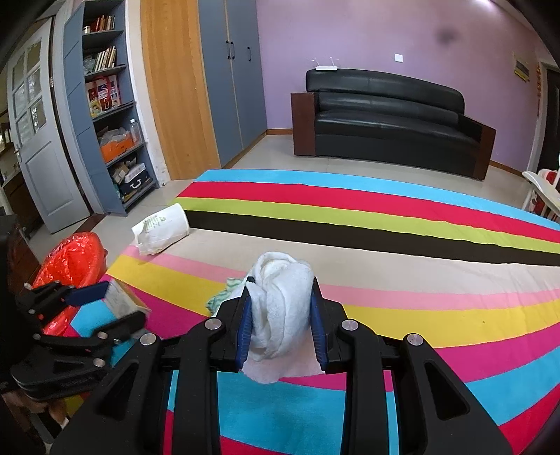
depth of point x=153, y=104
I need it in inches. Reply in plain English. -> Its depth is about 46.6 inches.
From the camera's point of view, is point x=341, y=191 more than 20 inches away? -> no
Compute the depth of point x=366, y=180 in camera coordinates. I need it in inches. Reply in plain English. -> It's about 15.9 inches away.
How far is point x=380, y=310 from where the picture was taken (inches)? Reply in plain English. -> I'd say 7.7 inches.
Point x=100, y=222 is less than 30 inches from camera, true? -> no
Estimate how far from the lens point x=383, y=82 is. I need it in inches. Reply in plain English. -> Close to 60.6 inches.
How far is point x=100, y=222 from point x=153, y=104 (inches)? Reply in plain English. -> That's roughly 38.1 inches.
Work out how far point x=365, y=195 is from the camera's viewpoint. I need it in inches. Reply in plain English. -> Roughly 14.3 inches.
